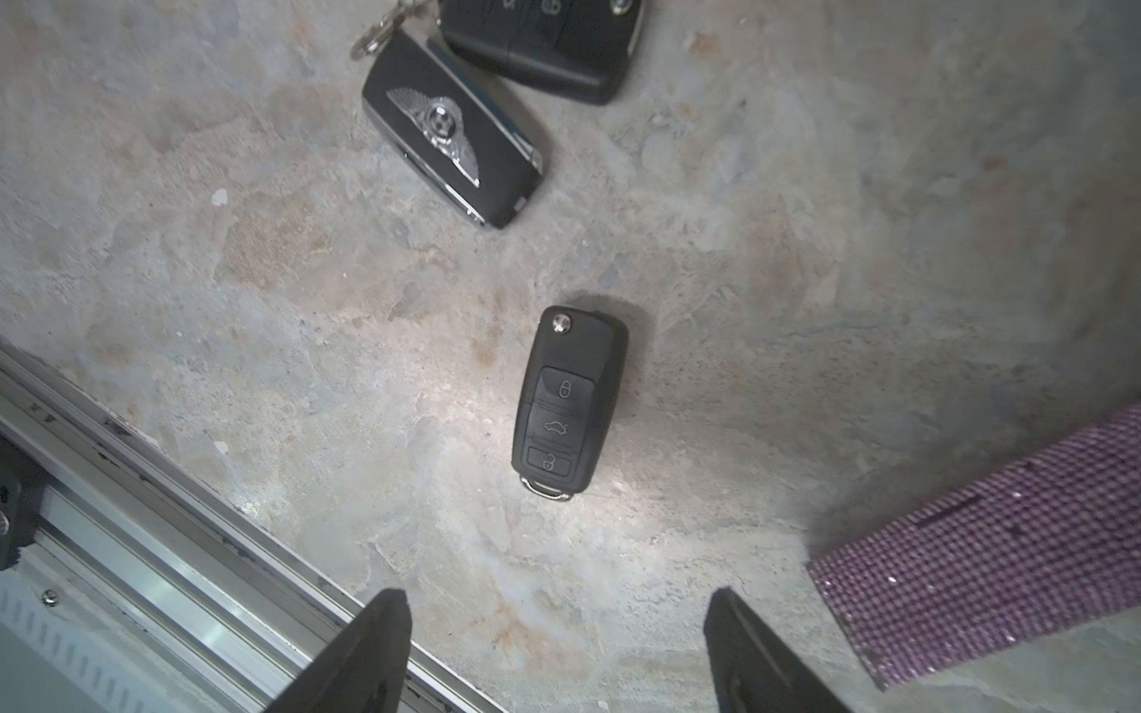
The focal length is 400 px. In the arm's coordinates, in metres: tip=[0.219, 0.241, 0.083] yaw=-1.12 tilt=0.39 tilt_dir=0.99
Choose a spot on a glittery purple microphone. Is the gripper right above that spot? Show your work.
Glittery purple microphone: at (989, 543)
Spot straight below the gripper: (594, 482)
Offset right in the image ≈ 0.114 m
Offset up in the image ≈ 0.006 m (as if seen from straight overhead; perspective puts the point's pixel below the landing spot)
Image right, in the arm's axes = (cos(yaw), sin(yaw)) = (cos(-1.12), sin(-1.12)) = (0.436, -0.900)
Image up, in the arm's axes = (-sin(yaw), cos(yaw)) = (0.900, 0.436)
Move = offset right * image right + offset up * image up = 0.114 * (0.436, -0.900) + 0.006 * (0.900, 0.436) = (0.055, -0.100) m
Target = tip + move = (0.219, 0.241) + (0.055, -0.100) = (0.274, 0.141) m
Distance to move = sqrt(0.055^2 + (-0.100)^2) = 0.114 m
Lined up (within 0.02 m)? 0.114 >= 0.02, so no
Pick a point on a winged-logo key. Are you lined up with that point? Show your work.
Winged-logo key: at (450, 132)
Spot straight below the gripper: (594, 482)
Offset right in the image ≈ -0.049 m
Offset up in the image ≈ 0.121 m
Image right, in the arm's axes = (cos(yaw), sin(yaw)) = (cos(-1.12), sin(-1.12)) = (0.436, -0.900)
Image up, in the arm's axes = (-sin(yaw), cos(yaw)) = (0.900, 0.436)
Move = offset right * image right + offset up * image up = -0.049 * (0.436, -0.900) + 0.121 * (0.900, 0.436) = (0.088, 0.097) m
Target = tip + move = (0.219, 0.241) + (0.088, 0.097) = (0.307, 0.338) m
Distance to move = sqrt(0.088^2 + 0.097^2) = 0.131 m
Lined up (within 0.02 m)? 0.131 >= 0.02, so no
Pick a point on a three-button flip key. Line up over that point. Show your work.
Three-button flip key: at (572, 401)
Spot straight below the gripper: (594, 482)
Offset right in the image ≈ -0.006 m
Offset up in the image ≈ 0.035 m
Image right, in the arm's axes = (cos(yaw), sin(yaw)) = (cos(-1.12), sin(-1.12)) = (0.436, -0.900)
Image up, in the arm's axes = (-sin(yaw), cos(yaw)) = (0.900, 0.436)
Move = offset right * image right + offset up * image up = -0.006 * (0.436, -0.900) + 0.035 * (0.900, 0.436) = (0.029, 0.021) m
Target = tip + move = (0.219, 0.241) + (0.029, 0.021) = (0.248, 0.262) m
Distance to move = sqrt(0.029^2 + 0.021^2) = 0.036 m
Already lined up (within 0.02 m)? 0.036 >= 0.02, so no
